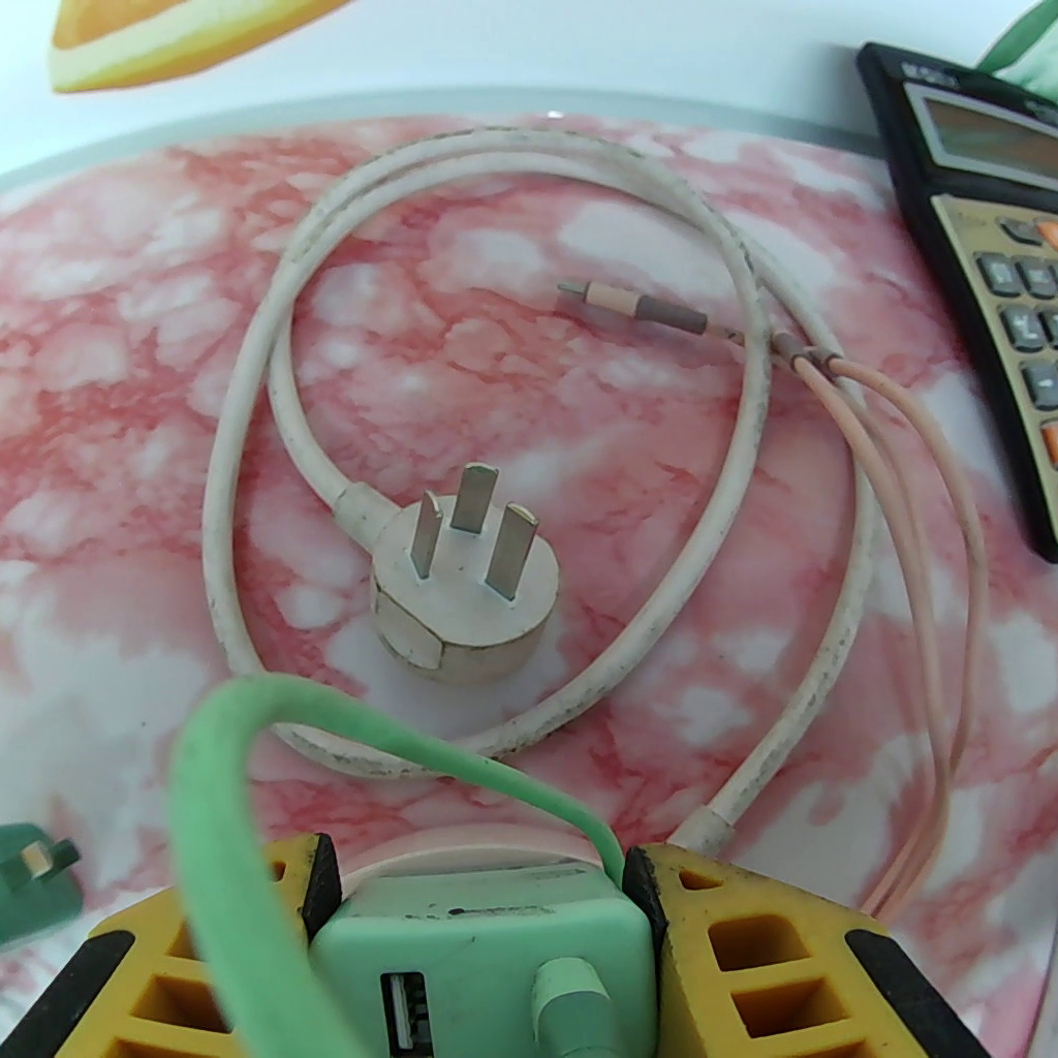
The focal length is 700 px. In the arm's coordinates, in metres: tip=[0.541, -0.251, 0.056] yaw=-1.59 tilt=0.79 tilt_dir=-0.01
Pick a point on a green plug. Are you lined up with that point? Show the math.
Green plug: pixel (476, 945)
Going straight down, the gripper lands at: (448, 853)
Error right in the picture ≈ 0.003 m
Error up in the picture ≈ -0.008 m
Picture right, in the arm's axes = (cos(yaw), sin(yaw)) = (cos(-1.59), sin(-1.59)) = (-0.019, -1.000)
Picture up, in the arm's axes = (-sin(yaw), cos(yaw)) = (1.000, -0.019)
Move = error right × picture right + error up × picture up = 0.003 × (-0.019, -1.000) + (-0.008) × (1.000, -0.019) = (-0.008, -0.003) m
New position = tip + move = (0.541, -0.251) + (-0.008, -0.003) = (0.533, -0.254) m
Distance to move = √((-0.008)² + (-0.003)²) = 0.009 m
Lined up (within 0.02 m)? 0.009 < 0.02, so yes
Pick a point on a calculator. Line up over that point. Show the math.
Calculator: pixel (1031, 310)
Going straight down, the gripper lands at: (448, 853)
Error right in the picture ≈ 0.180 m
Error up in the picture ≈ 0.126 m
Picture right, in the arm's axes = (cos(yaw), sin(yaw)) = (cos(-1.59), sin(-1.59)) = (-0.019, -1.000)
Picture up, in the arm's axes = (-sin(yaw), cos(yaw)) = (1.000, -0.019)
Move = error right × picture right + error up × picture up = 0.180 × (-0.019, -1.000) + 0.126 × (1.000, -0.019) = (0.123, -0.182) m
New position = tip + move = (0.541, -0.251) + (0.123, -0.182) = (0.664, -0.433) m
Distance to move = √(0.123² + (-0.182)²) = 0.220 m
Already lined up (within 0.02 m)? 0.220 ≥ 0.02, so no
